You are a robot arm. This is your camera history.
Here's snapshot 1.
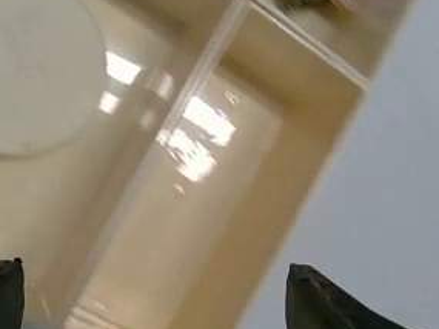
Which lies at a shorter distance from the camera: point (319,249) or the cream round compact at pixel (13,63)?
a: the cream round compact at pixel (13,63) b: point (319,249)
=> a: the cream round compact at pixel (13,63)
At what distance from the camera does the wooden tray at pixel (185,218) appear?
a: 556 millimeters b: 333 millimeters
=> b: 333 millimeters
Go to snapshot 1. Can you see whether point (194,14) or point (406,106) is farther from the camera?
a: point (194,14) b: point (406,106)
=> b: point (406,106)
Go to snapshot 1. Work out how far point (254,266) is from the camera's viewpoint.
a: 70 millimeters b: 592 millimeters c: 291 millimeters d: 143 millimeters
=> c: 291 millimeters
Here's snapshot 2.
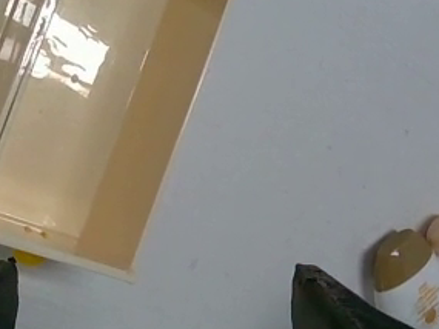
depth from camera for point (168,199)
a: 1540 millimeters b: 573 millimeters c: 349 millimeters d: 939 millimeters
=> c: 349 millimeters
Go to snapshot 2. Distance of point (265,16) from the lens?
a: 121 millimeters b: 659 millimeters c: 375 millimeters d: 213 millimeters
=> c: 375 millimeters
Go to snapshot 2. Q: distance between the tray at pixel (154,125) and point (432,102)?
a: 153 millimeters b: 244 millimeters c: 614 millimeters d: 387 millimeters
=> b: 244 millimeters
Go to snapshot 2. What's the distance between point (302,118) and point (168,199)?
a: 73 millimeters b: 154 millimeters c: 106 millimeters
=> c: 106 millimeters
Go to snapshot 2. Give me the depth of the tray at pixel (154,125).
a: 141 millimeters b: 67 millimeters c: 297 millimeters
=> c: 297 millimeters
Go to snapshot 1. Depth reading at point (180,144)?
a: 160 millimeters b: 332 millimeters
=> b: 332 millimeters
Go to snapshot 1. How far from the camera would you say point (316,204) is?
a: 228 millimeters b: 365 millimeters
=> b: 365 millimeters
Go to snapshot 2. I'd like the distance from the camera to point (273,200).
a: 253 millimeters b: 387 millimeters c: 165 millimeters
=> b: 387 millimeters
